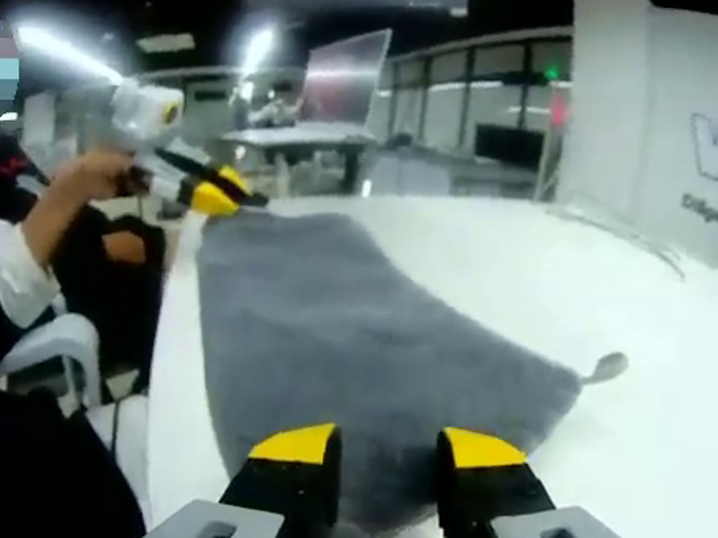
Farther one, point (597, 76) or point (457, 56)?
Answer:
point (457, 56)
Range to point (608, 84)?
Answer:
about 6.3 ft
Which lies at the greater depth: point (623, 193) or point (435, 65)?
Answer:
point (435, 65)
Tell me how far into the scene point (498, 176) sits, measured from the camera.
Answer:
about 7.9 ft
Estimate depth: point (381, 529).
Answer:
about 0.3 ft
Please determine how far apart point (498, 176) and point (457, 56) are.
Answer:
about 9.3 ft
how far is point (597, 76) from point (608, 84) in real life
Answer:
about 0.4 ft
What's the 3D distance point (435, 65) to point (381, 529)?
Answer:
about 17.9 ft
